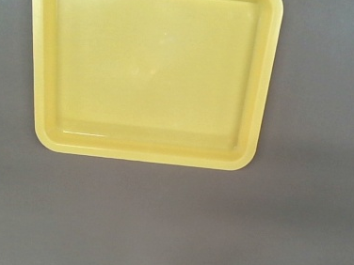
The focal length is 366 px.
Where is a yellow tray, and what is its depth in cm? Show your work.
Pixel: (157, 61)
Edge pixels: (33, 51), (270, 79)
Size in the image = √((270 − 33)² + (79 − 51)²) = 239 px
Real size ≈ 33.5 cm
Depth = focal length × real size ÷ size in the image = 366 × 33.5 ÷ 239 = 51.3 cm
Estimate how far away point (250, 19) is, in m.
0.511
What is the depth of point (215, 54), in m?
0.529
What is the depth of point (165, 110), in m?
0.558
